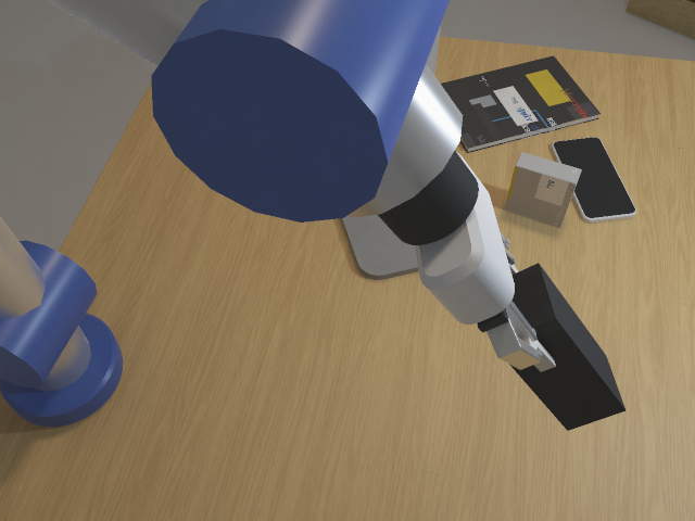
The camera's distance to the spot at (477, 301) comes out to 36.9 centimeters.
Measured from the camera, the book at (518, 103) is 107.1 centimeters away.
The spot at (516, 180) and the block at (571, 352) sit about 49.8 centimeters from each other.
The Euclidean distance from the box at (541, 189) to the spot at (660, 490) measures 36.7 centimeters.
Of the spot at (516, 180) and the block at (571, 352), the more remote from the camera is the spot at (516, 180).
